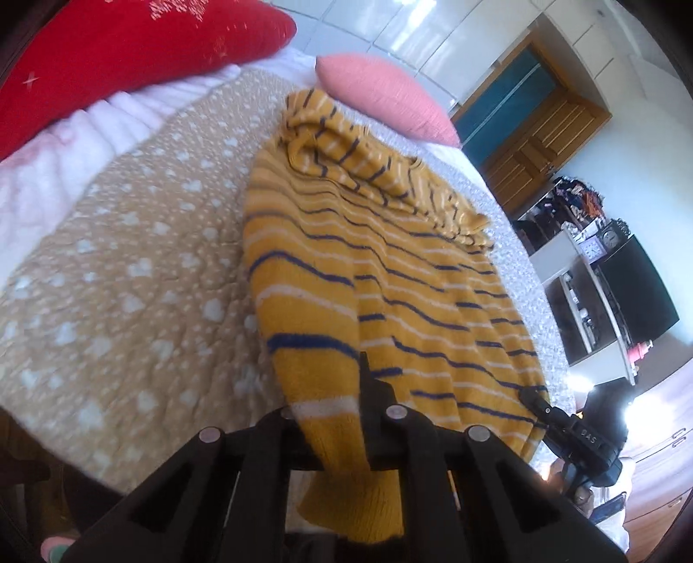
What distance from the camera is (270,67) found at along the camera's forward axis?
1.746 feet

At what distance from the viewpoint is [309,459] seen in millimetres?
69

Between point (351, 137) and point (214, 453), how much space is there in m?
0.295

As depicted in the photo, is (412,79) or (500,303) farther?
(412,79)

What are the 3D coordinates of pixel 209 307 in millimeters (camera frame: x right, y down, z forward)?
(-81, 10, 148)

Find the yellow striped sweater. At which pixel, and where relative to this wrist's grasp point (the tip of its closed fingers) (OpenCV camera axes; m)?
(390, 277), offset (0.041, -0.046, 0.101)

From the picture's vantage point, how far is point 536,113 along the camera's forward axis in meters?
1.972

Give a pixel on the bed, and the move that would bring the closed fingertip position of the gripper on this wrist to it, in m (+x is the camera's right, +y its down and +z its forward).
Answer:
(130, 277), offset (-0.131, -0.043, -0.005)

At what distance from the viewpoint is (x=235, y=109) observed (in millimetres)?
291

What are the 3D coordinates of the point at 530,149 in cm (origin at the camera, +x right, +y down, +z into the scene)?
(201.0, -151.7, 204.3)

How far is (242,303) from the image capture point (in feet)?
0.532

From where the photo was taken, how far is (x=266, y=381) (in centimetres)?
14.3

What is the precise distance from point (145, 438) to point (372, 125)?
24.87 inches

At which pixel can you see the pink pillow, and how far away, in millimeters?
(386, 95), 490 millimeters

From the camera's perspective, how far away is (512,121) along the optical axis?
2.214 m

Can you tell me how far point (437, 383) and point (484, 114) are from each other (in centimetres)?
326.4

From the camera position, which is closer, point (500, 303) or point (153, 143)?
point (153, 143)

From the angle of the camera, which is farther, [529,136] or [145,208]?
[529,136]

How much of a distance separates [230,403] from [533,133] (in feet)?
11.157

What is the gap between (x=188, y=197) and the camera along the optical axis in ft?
0.602
